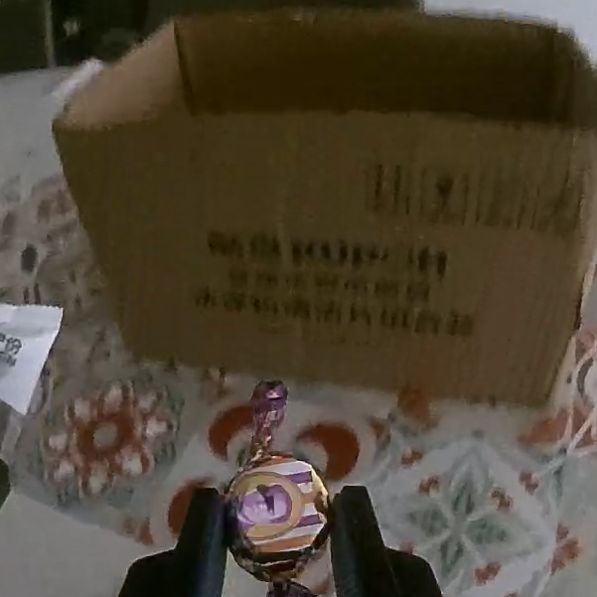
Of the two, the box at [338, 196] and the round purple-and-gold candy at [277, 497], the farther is the box.
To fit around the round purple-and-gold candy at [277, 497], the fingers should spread 17 mm.
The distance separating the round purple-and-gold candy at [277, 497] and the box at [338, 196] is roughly 146 mm.
